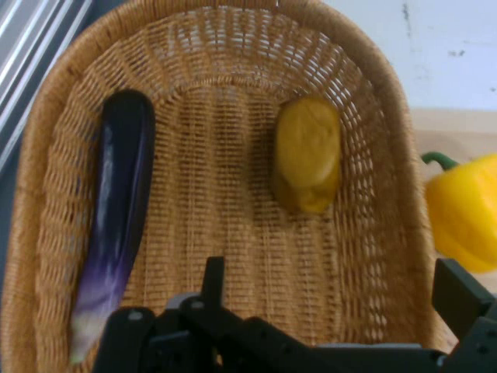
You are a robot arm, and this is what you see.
Quick check: width of the eggplant?
[a] 35 mm [b] 64 mm
a
How far from the camera would you say the wicker basket is?
[a] 351 mm [b] 239 mm
a
Length of the eggplant (longest side)?
[a] 432 mm [b] 182 mm [c] 281 mm [d] 118 mm
b
